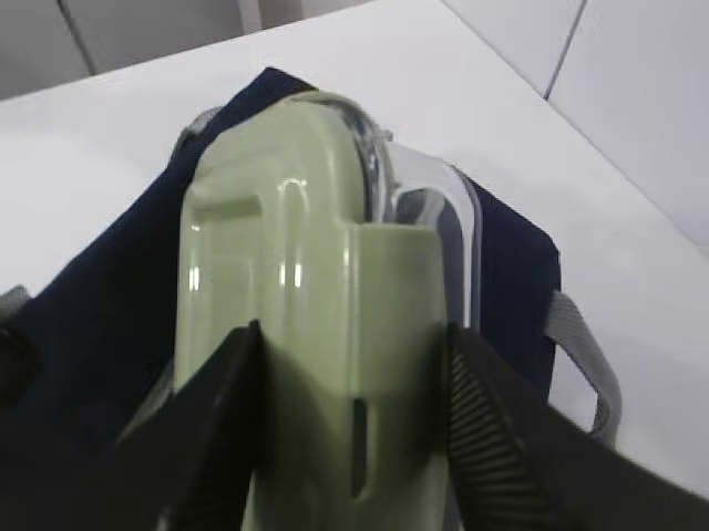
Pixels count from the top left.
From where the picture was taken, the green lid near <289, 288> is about 10.6 cm away.
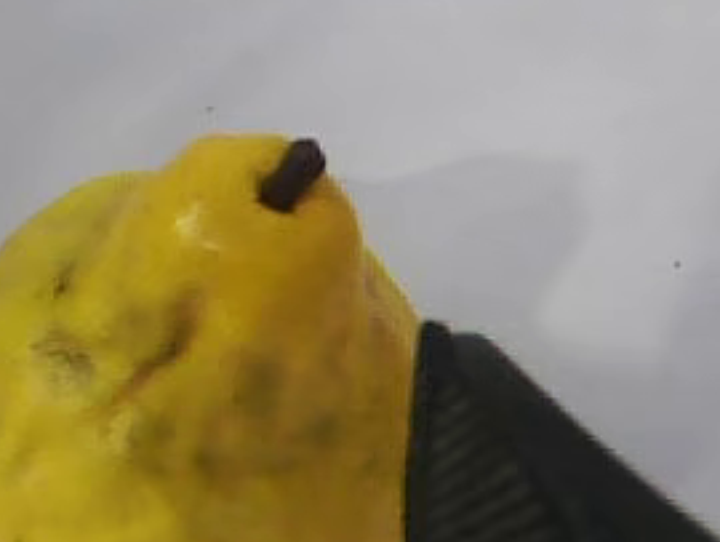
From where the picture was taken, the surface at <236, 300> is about 14.5 cm away.
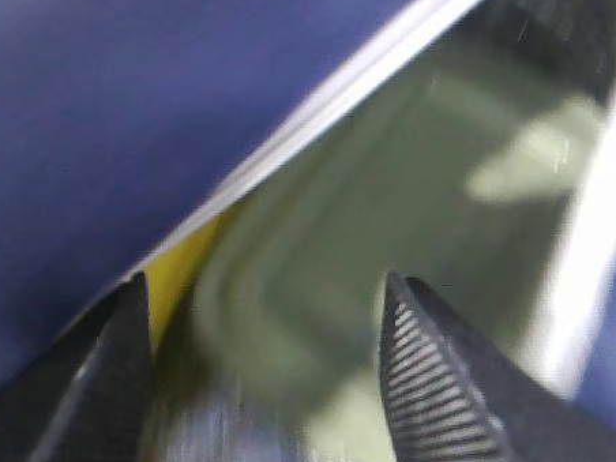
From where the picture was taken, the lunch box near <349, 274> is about 25.5 cm away.
